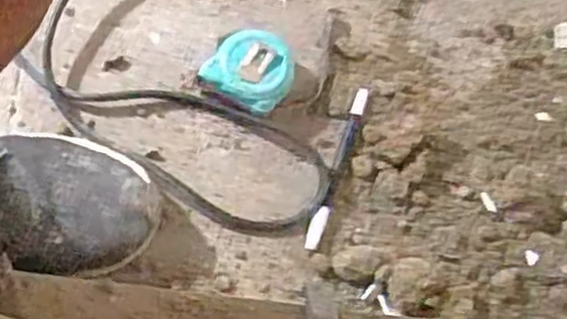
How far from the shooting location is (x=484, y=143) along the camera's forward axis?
0.70 metres

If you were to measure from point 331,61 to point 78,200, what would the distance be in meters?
0.26

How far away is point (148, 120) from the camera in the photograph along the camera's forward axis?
2.134 ft

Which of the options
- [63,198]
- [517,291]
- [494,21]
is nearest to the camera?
[63,198]

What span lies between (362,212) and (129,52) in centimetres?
23.4

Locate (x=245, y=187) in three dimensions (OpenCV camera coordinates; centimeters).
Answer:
(-3.2, 2.3, 64.7)

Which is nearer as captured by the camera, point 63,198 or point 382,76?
point 63,198

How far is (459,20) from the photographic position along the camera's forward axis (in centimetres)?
73.7

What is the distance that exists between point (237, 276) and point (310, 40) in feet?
0.72

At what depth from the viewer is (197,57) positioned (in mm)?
674

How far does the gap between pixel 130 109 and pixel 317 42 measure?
0.17m

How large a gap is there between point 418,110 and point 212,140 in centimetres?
17.5

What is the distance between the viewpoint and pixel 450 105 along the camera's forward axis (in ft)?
2.32

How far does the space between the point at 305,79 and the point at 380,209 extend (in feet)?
0.41

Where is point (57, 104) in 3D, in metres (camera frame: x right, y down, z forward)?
(-0.187, -0.047, 0.638)

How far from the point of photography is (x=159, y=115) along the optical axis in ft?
2.14

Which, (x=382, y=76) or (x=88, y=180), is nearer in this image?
(x=88, y=180)

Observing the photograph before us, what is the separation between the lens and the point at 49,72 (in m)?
0.64

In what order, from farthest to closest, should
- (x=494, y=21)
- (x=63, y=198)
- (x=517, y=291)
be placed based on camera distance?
(x=494, y=21) > (x=517, y=291) > (x=63, y=198)

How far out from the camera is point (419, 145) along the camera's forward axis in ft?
2.23

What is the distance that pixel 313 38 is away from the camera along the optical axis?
2.314ft

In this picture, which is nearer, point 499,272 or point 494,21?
point 499,272

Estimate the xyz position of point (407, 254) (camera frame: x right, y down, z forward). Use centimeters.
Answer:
(9.5, 7.6, 65.4)
